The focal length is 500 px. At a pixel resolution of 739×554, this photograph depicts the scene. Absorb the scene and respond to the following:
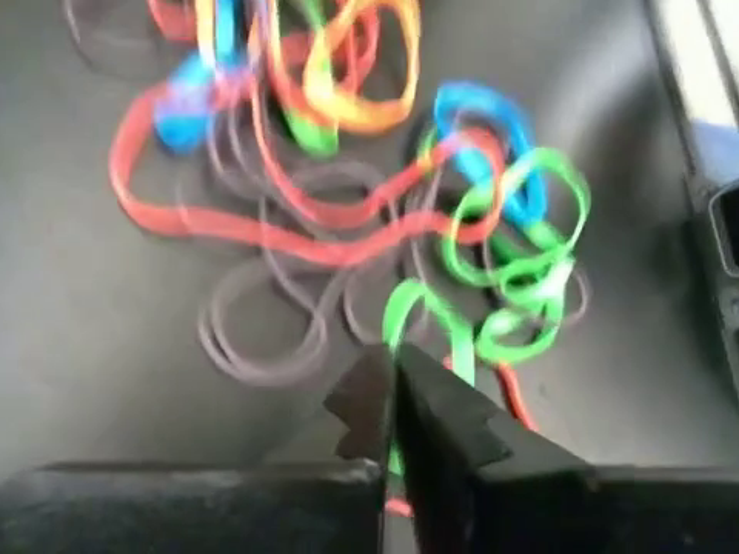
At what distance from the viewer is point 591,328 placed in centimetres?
20.5

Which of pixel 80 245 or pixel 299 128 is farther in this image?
pixel 299 128

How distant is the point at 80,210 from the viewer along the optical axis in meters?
0.144

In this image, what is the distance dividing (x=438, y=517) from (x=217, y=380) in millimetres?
93

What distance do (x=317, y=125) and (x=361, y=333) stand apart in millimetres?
75

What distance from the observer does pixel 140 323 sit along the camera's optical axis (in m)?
0.140

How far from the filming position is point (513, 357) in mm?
178

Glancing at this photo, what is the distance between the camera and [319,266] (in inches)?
6.52

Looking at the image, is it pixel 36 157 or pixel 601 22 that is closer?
pixel 36 157

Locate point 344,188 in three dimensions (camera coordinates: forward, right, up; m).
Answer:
(0.179, -0.009, 0.032)

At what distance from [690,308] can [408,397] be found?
203 mm

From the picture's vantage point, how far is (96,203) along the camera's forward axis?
146 millimetres

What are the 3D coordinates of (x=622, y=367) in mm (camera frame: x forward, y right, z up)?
(205, 102, -36)

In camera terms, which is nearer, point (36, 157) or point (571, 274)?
point (36, 157)

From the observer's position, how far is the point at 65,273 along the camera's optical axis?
13.7 centimetres

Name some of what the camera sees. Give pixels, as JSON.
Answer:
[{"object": "green band", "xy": [424, 314]}]

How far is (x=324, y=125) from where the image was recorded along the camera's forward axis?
17.7 centimetres

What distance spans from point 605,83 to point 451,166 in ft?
0.417
